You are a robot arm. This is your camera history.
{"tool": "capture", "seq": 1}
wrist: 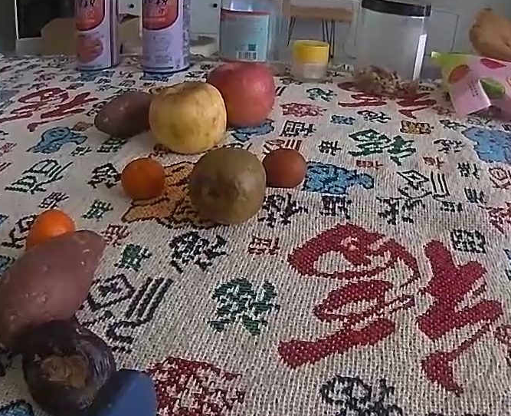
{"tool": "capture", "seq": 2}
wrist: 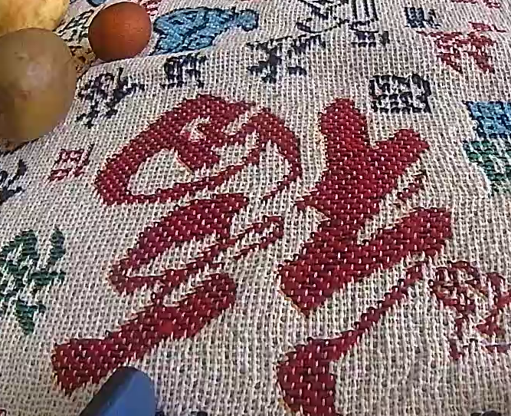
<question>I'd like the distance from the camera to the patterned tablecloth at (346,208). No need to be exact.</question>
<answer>14 centimetres.</answer>
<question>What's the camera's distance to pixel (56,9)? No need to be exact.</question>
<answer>25 centimetres.</answer>
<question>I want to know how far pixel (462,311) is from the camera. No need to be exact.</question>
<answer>11 centimetres.</answer>
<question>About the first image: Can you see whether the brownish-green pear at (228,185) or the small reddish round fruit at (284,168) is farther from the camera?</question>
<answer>The small reddish round fruit.</answer>
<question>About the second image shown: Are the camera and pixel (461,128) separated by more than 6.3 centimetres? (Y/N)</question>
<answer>Y.</answer>
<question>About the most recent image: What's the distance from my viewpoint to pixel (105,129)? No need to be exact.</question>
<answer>19 centimetres.</answer>
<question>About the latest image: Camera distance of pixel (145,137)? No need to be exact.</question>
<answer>18 centimetres.</answer>
